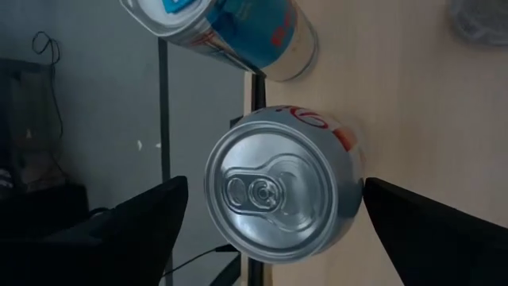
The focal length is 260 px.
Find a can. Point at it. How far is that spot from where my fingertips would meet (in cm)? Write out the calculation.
Where the fingertips would meet: pixel (279, 190), depth: about 11.0 cm
Can: pixel (284, 169), depth: about 9.1 cm
Ahead = object depth - fingertip depth = 9.1 - 11.0 = -1.9 cm
Right of the fingertips: about 0.0 cm
Down from the fingertips: about -1.0 cm
Distance = sqrt(ahead^2 + right^2 + down^2) = sqrt((-1.9)^2 + 0.0^2 + (-1.0)^2) = 2.1 cm
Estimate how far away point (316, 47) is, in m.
0.189
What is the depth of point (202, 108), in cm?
140.2
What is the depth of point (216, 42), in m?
0.102
